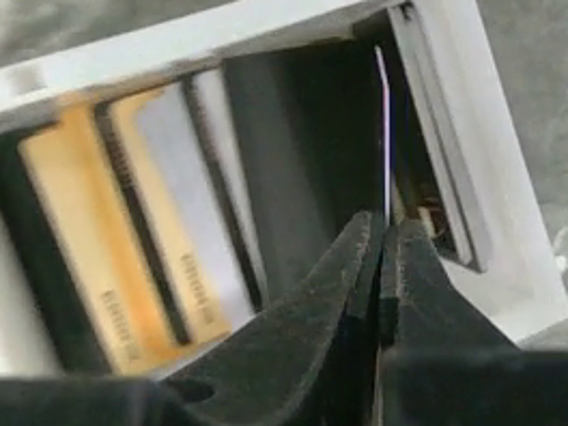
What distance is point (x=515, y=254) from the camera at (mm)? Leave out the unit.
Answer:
257
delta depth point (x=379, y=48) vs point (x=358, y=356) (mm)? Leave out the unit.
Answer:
200
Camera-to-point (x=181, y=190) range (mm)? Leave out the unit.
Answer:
294
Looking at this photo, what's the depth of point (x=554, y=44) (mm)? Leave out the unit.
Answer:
327
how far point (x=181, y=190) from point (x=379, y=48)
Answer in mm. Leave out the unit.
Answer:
83
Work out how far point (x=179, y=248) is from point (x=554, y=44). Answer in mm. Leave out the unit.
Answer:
166
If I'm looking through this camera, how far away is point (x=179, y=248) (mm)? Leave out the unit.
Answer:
295
